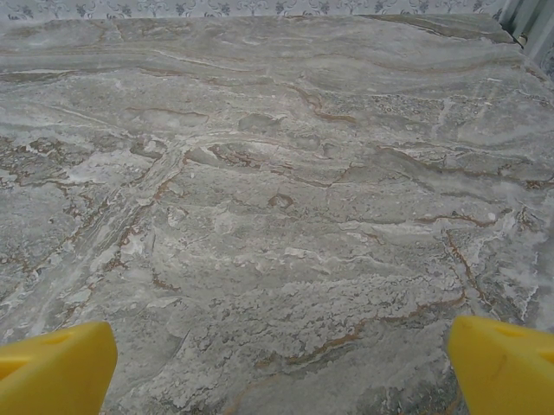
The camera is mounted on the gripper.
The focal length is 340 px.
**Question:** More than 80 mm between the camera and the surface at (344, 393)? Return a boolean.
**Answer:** True

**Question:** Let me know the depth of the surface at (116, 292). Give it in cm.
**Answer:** 16.8 cm

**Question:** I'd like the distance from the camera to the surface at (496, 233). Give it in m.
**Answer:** 0.187 m

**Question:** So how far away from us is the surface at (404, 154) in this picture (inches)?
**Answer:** 8.9 in

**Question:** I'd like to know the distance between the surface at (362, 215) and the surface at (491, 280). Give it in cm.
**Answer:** 7.2 cm

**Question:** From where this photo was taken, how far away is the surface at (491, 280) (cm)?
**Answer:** 16.9 cm

